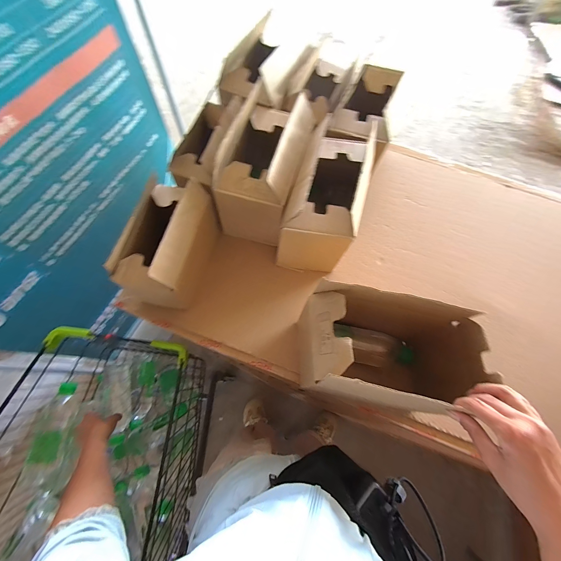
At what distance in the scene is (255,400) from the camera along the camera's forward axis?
119.7 cm

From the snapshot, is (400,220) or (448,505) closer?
(400,220)

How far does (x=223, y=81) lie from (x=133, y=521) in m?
1.01

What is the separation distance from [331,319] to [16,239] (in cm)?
71.9

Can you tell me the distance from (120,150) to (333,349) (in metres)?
0.78

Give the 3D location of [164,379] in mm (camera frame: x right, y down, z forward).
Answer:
(-321, 273, 715)

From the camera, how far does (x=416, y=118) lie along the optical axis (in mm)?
1752

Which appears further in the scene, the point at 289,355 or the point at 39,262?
the point at 39,262

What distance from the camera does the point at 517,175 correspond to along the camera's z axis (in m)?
1.74

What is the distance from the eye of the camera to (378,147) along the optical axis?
519mm

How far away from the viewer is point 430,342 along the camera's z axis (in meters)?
0.45

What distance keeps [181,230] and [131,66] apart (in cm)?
55.0

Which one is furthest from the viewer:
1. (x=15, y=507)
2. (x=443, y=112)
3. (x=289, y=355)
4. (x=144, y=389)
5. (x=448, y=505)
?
(x=443, y=112)

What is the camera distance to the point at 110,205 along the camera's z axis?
76.8 cm

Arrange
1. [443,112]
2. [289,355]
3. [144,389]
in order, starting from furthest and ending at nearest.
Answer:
[443,112] > [144,389] > [289,355]

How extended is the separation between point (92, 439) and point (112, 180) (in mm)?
644

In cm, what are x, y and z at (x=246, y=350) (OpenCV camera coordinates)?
(-6.8, 14.1, 51.9)

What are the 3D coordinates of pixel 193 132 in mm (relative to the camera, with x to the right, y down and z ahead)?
(-164, -276, 485)

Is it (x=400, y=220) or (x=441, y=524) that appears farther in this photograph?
(x=441, y=524)

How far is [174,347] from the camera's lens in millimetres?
566

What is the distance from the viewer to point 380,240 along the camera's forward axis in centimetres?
63.0

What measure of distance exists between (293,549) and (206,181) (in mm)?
520

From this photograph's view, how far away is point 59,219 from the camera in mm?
646
